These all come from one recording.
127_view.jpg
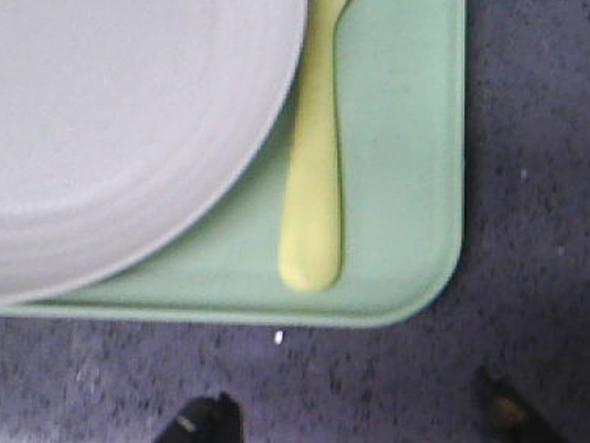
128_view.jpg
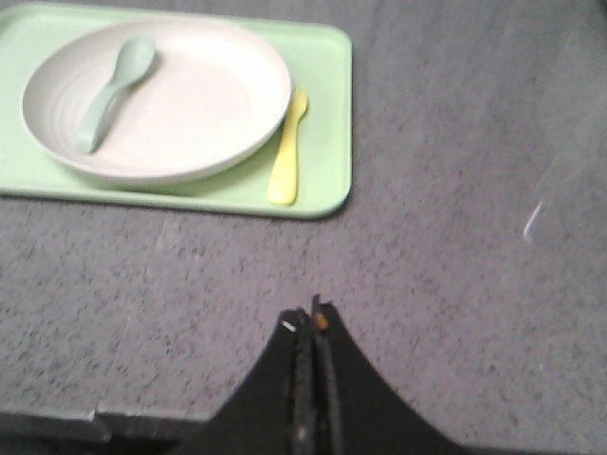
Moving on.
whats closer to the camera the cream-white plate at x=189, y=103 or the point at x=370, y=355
the point at x=370, y=355

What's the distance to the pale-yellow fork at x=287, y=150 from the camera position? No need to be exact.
40 centimeters

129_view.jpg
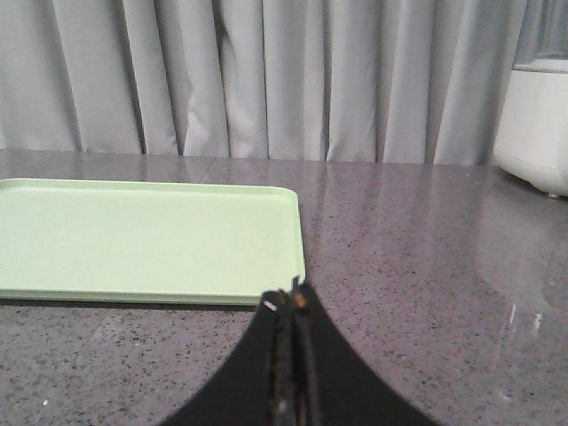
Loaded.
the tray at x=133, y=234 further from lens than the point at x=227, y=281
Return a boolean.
true

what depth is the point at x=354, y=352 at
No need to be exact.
8 centimeters

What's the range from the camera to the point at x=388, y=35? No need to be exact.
69 centimeters

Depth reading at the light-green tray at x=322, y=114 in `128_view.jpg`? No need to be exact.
44 centimeters

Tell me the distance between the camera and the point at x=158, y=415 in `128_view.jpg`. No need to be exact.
26 centimeters

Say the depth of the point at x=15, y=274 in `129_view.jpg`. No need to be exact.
35 centimeters

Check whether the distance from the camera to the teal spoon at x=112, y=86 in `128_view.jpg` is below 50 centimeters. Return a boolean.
true

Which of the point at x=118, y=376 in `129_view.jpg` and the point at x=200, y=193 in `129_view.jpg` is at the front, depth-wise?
the point at x=118, y=376 in `129_view.jpg`

